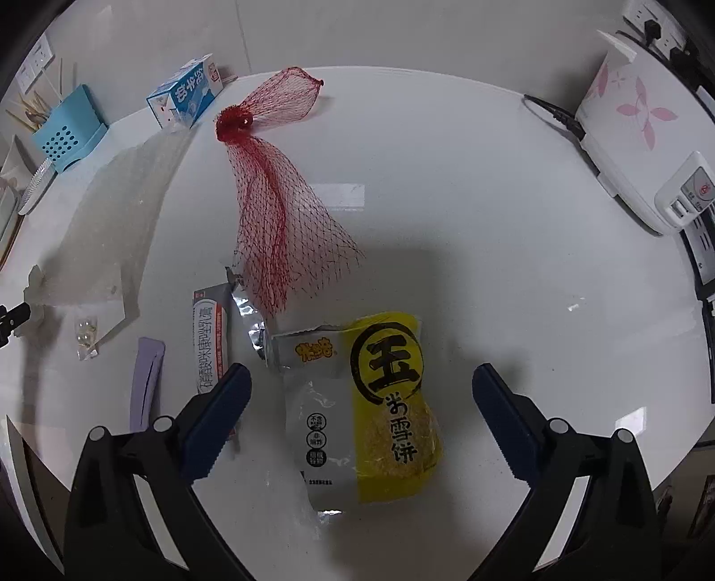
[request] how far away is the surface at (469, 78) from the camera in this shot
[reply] approx. 28.7 centimeters
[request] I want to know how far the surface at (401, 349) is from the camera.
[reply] approx. 13.2 centimeters
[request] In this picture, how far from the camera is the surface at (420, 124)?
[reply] approx. 23.4 centimeters
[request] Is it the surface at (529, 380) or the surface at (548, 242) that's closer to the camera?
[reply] the surface at (529, 380)
